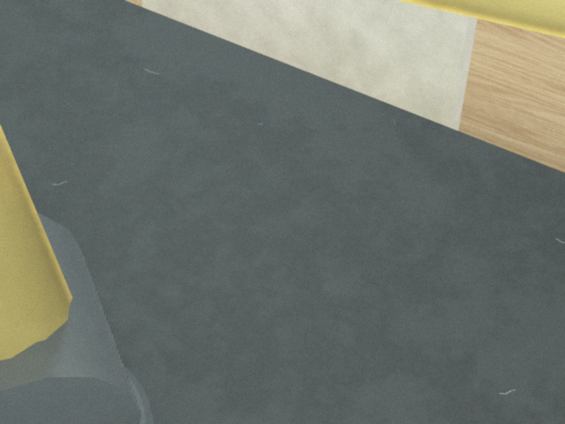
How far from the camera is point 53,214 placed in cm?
78.3

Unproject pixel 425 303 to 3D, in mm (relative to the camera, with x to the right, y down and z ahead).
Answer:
(88, 56, 737)

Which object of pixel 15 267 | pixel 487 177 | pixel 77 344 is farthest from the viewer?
pixel 487 177

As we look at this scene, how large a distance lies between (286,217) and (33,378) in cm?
30.1

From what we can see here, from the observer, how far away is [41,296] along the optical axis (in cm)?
51.9

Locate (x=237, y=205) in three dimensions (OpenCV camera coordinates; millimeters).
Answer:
(-30, -4, 793)

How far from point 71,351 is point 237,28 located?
4.653 feet

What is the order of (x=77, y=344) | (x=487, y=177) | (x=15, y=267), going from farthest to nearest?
1. (x=487, y=177)
2. (x=77, y=344)
3. (x=15, y=267)

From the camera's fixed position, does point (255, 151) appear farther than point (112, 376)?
Yes

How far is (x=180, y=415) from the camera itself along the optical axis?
677 mm

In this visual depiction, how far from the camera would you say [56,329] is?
0.539 metres

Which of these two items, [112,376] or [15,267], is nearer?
[15,267]

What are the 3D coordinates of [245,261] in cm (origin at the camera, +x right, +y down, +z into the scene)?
(-2.3, 3.2, 75.8)

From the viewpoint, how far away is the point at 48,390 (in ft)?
1.711

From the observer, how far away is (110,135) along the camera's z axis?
83.7 cm

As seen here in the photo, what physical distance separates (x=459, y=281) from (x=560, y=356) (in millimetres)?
79

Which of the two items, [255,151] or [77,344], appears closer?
[77,344]

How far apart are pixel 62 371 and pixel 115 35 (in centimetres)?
44.5

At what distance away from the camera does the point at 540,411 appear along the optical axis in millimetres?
684

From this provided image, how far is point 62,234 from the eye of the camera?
0.600m

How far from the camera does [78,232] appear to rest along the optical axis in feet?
2.534

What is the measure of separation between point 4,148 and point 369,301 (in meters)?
0.318

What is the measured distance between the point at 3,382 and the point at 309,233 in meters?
0.303
